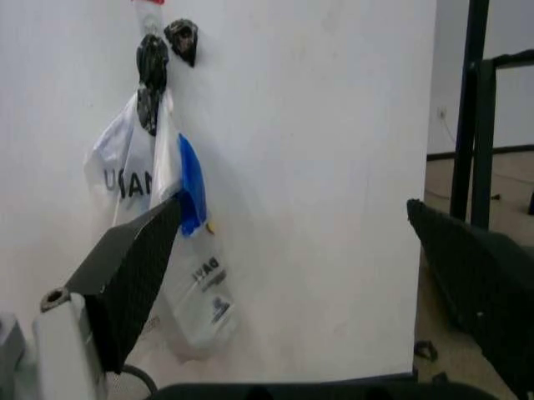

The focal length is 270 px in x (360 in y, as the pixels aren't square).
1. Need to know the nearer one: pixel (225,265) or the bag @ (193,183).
The bag @ (193,183).
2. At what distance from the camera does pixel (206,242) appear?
52.4 centimeters.
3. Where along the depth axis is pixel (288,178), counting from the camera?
53.3 centimeters.
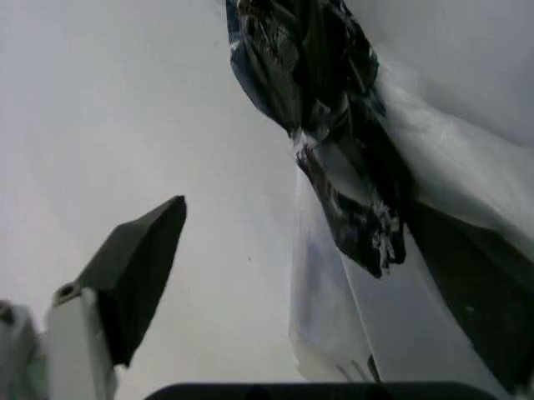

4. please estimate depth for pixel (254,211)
20.5 centimeters.
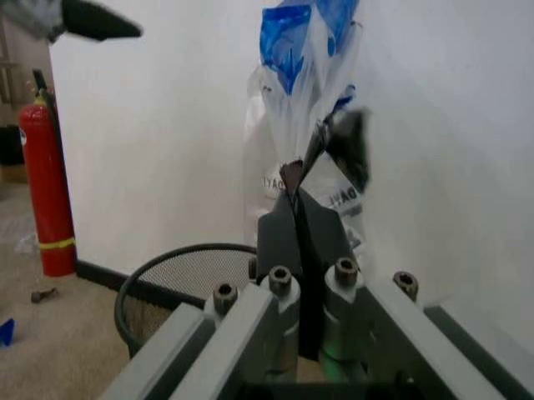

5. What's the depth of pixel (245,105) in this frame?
58.5 centimeters.
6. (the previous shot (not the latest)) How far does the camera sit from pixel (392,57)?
13.1 centimeters.
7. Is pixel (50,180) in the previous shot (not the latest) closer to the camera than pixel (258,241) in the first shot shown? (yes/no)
Yes.
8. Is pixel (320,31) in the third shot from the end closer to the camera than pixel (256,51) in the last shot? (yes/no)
Yes.
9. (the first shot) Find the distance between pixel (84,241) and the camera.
53.5 centimeters.
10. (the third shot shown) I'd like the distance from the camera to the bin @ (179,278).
43.6 centimeters.
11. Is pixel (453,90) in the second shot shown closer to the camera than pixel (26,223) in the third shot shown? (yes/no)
Yes.
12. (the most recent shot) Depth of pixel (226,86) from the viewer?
59.5 centimeters.
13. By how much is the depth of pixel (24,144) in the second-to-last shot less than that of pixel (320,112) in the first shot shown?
19.6 centimeters.
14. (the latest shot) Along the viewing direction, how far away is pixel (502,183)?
45.2 centimeters.
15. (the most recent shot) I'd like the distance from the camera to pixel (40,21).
19.1 centimeters.
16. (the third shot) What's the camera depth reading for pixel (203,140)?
63.8 centimeters.
